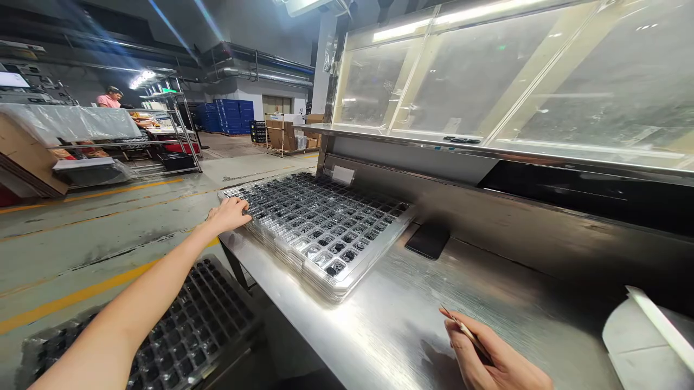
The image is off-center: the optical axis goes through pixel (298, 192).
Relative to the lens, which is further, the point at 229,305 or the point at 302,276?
the point at 229,305

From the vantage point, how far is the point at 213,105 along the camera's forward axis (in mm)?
6505

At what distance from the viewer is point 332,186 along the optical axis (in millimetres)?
699

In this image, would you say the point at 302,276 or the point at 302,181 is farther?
the point at 302,181

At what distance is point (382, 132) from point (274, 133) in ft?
12.485

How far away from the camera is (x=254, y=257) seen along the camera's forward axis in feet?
1.461

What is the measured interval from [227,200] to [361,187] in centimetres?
51.0

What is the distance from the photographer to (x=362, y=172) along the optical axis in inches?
26.19

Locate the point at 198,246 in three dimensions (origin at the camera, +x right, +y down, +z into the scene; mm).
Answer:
(-211, 152, 356)

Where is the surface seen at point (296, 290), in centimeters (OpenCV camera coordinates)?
(-0.4, 28.0, 36.2)

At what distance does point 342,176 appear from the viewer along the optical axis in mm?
726

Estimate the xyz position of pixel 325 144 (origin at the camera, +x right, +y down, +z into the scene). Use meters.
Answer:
(0.114, -0.268, 0.712)

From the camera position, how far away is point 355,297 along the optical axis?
0.350 meters

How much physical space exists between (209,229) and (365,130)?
61.4 cm

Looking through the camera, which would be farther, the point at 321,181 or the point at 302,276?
the point at 321,181

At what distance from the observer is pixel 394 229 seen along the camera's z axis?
0.468 m

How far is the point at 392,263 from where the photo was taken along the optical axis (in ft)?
1.447

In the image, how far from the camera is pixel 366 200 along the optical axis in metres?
0.598

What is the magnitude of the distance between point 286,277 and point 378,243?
247 millimetres

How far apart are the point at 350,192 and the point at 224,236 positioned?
48.2 cm

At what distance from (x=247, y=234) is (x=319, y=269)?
265 mm
